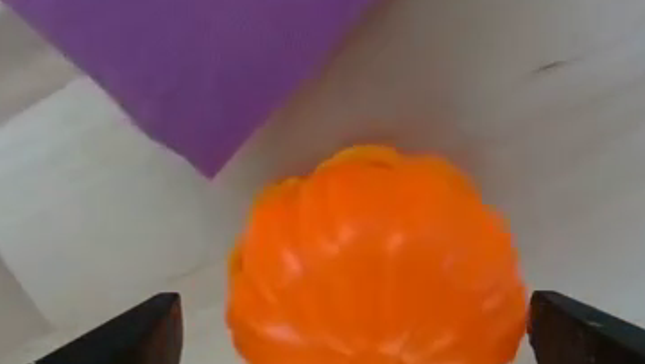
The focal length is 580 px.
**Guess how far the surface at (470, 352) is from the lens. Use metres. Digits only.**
0.093

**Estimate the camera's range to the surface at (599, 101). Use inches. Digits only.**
4.3

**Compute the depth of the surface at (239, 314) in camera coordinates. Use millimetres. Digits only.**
96

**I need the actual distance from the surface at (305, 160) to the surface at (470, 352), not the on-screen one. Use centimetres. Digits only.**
4.9

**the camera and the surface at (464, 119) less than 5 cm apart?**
No

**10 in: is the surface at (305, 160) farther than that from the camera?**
No

